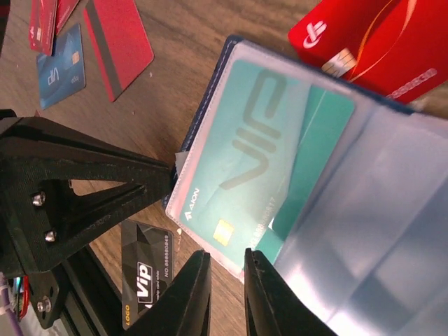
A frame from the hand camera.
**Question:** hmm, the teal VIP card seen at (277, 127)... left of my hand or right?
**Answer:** right

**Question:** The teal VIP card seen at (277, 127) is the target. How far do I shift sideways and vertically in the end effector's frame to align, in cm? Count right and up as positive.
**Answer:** [2.0, 4.0]

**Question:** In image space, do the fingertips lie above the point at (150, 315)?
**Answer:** yes

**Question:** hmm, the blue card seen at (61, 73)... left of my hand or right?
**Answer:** left

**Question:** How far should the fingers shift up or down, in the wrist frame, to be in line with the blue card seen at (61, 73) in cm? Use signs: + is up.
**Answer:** 4.5

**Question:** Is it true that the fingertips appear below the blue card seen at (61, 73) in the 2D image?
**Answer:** yes

